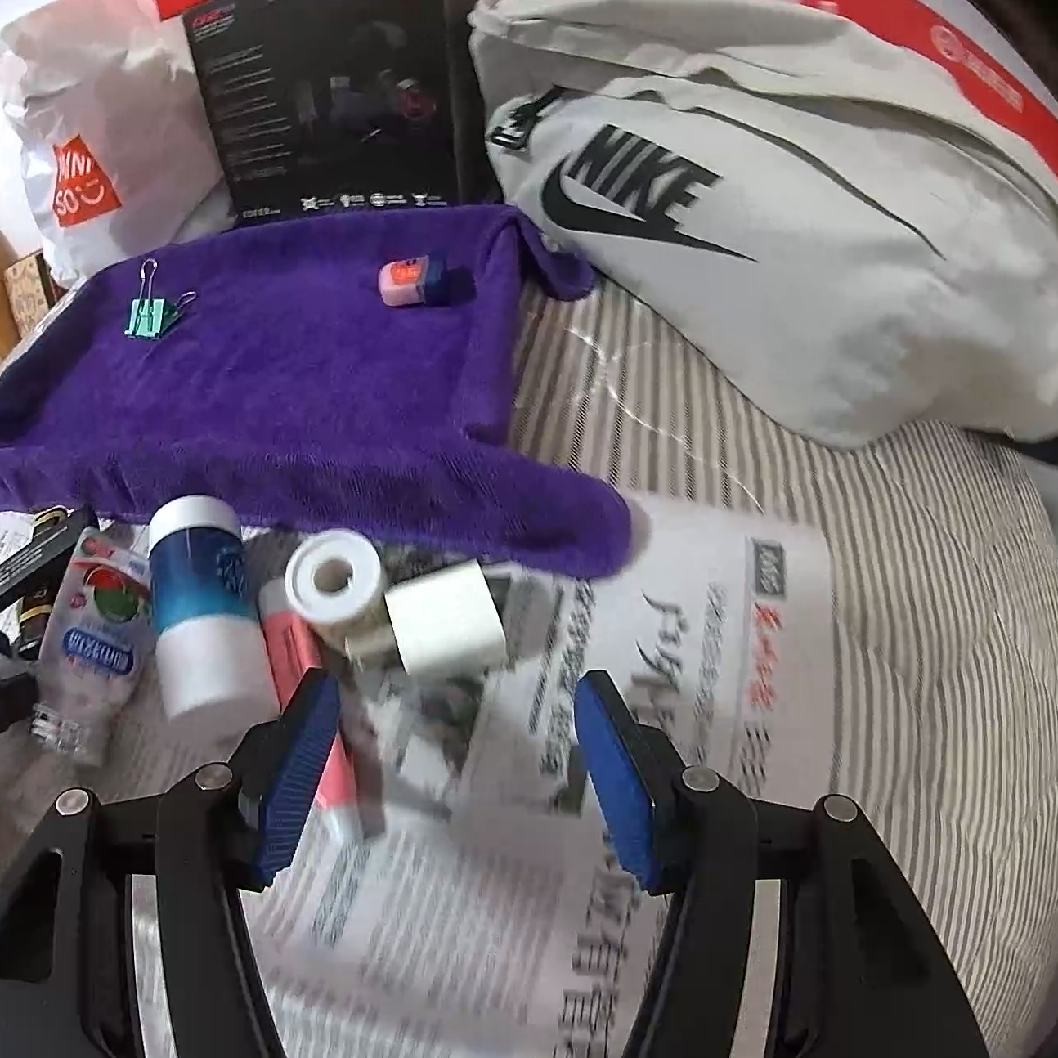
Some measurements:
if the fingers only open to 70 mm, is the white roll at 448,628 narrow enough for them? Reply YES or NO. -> YES
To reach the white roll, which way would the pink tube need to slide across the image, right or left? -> right
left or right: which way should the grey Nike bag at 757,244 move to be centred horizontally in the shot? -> left
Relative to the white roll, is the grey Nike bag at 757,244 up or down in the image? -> up
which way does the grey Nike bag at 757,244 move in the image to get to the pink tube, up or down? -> down
